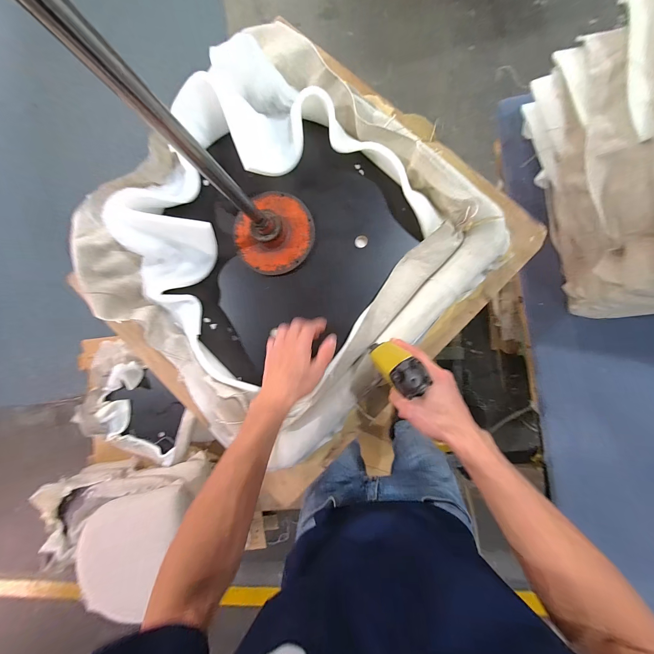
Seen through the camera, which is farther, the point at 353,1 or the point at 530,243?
the point at 353,1

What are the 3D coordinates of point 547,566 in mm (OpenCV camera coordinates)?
(219, 237, 281)

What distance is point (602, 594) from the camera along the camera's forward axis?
0.26 meters

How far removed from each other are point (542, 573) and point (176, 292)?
59.3cm

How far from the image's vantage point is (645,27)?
1.483ft

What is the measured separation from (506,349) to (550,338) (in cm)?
66.2

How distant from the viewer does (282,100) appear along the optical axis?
46.7 centimetres

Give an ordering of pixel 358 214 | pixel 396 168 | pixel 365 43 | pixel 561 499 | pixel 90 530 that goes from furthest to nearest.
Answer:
1. pixel 365 43
2. pixel 90 530
3. pixel 561 499
4. pixel 358 214
5. pixel 396 168

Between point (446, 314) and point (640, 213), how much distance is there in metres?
0.36

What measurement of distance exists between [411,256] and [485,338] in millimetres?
1218

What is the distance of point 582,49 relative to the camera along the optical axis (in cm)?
53.8

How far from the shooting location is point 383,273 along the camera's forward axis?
482 mm

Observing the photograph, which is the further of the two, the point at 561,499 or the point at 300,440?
the point at 561,499

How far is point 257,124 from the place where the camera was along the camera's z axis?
467mm

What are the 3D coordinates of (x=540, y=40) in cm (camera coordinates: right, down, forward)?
(104.9, -140.8, 139.7)

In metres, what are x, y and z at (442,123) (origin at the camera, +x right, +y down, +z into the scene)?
(0.645, -1.141, 1.592)

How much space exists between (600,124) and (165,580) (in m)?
0.92

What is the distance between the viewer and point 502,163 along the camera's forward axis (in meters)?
0.81

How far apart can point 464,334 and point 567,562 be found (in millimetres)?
1309

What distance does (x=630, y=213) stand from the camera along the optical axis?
1.599 feet

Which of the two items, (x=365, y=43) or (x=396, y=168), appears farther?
(x=365, y=43)

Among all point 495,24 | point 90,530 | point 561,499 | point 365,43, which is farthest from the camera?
point 365,43

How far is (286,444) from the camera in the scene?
475 millimetres
